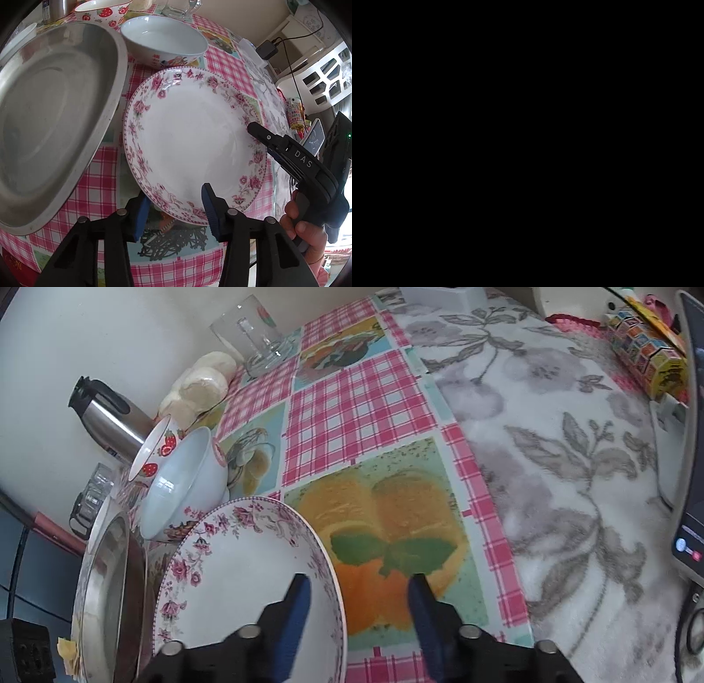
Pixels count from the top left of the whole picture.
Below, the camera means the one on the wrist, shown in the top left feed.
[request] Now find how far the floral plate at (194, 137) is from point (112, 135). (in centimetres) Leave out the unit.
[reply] 9.1
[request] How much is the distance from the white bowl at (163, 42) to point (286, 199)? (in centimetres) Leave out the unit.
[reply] 38.5
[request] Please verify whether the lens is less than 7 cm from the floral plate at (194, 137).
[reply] no
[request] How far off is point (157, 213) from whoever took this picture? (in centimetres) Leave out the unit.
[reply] 12.6
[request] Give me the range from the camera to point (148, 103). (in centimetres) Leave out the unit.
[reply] 13.4
